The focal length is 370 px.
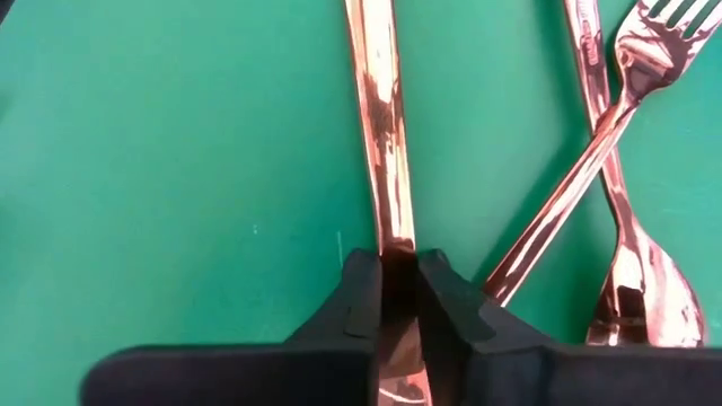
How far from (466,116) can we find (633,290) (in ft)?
0.21

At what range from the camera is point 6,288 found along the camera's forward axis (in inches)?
4.02

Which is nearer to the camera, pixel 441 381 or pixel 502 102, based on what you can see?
pixel 441 381

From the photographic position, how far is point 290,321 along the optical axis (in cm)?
10.5

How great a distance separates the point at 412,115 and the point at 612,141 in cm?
5.5

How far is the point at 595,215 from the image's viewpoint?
0.10 metres

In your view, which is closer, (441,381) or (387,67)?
(441,381)

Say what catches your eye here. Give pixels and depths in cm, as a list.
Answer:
- crossed fork (615, 117): 9.8 cm
- copper utensil handle (382, 135): 10.1 cm

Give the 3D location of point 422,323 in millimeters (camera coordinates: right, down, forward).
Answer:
(15, 30, 91)

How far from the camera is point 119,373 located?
0.115 feet

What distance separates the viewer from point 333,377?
0.116 feet

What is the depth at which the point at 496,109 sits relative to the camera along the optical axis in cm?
10.2

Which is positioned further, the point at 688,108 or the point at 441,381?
the point at 688,108

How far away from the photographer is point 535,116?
0.10 metres

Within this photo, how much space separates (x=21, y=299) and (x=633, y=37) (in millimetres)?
183

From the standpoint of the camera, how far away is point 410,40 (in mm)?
101

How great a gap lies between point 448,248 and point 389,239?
0.057 feet

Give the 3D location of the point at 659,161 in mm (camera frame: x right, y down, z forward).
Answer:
(83, -12, 101)
